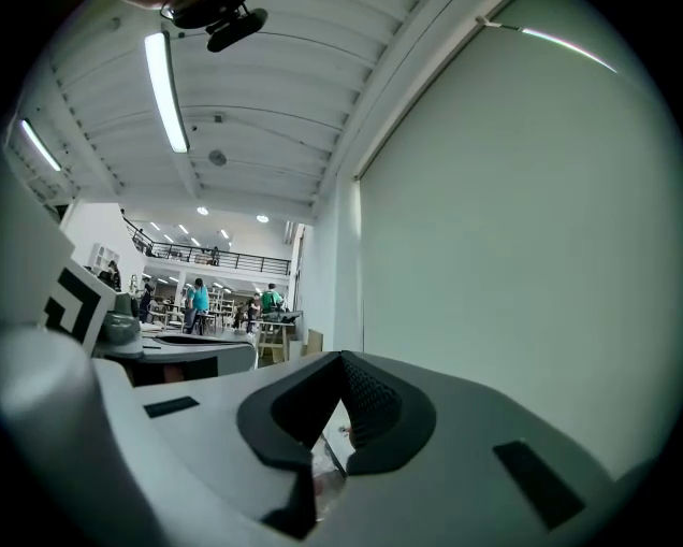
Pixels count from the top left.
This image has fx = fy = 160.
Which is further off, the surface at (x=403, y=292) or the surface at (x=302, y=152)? The surface at (x=302, y=152)
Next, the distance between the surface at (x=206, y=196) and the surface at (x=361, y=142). 2.44 meters
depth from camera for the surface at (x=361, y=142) 1.26 meters
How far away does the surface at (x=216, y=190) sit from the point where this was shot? 2.01 meters
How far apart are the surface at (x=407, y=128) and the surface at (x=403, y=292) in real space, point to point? 1.17 meters
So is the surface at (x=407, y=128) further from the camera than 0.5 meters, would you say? Yes
